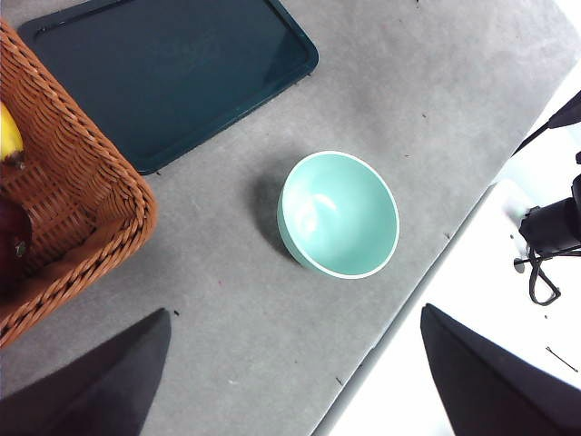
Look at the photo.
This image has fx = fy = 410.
In terms of distance to the camera, between the point at (63, 359) and the point at (360, 135) the larger belongs to the point at (360, 135).
The estimated depth of the point at (215, 249) from the camera is 36.6 cm.
The camera's distance to the plum seen at (10, 239) comes out to 26.6 cm.
Comparing how far the point at (251, 211) and the point at (64, 222) are from the camera, the nearer is the point at (64, 222).
A straight line from the point at (363, 29) to the plum seen at (10, 239) would be 46.4 cm long.
The range from the camera to the point at (565, 301) is 53.1 cm.
The distance between the lens and the point at (363, 29) is 53.9 cm.
